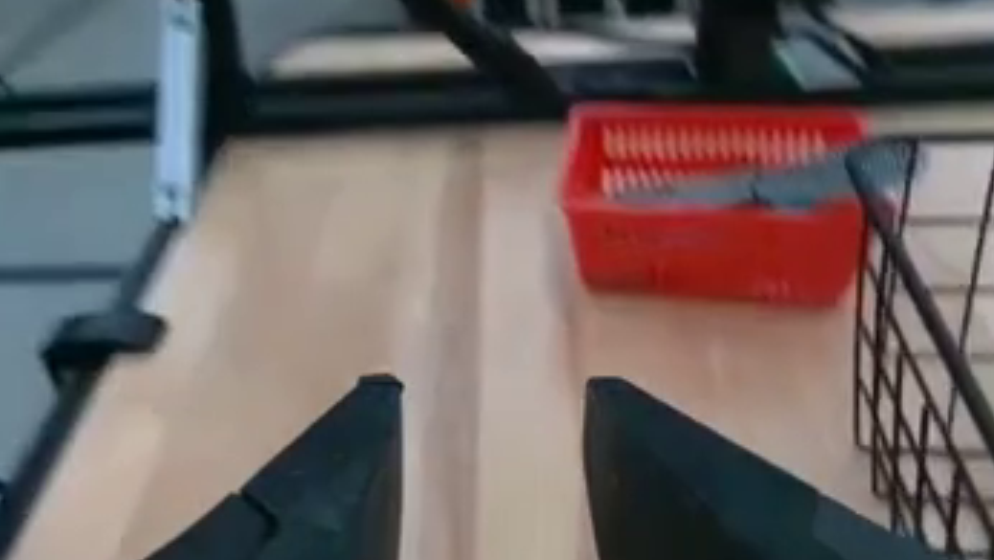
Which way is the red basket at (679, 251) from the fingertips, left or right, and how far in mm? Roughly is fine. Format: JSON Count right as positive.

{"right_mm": 123}

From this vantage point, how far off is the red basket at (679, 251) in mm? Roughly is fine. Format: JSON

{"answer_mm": 449}

